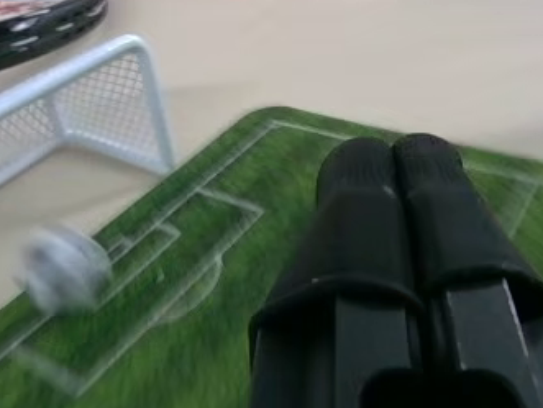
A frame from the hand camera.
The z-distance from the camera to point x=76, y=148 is 0.265 metres.
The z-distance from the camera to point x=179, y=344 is 0.170 metres.
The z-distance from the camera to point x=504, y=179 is 0.204 metres.
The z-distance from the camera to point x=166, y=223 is 0.214 metres.
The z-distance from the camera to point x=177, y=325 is 0.176 metres.
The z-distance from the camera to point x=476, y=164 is 0.213 metres.
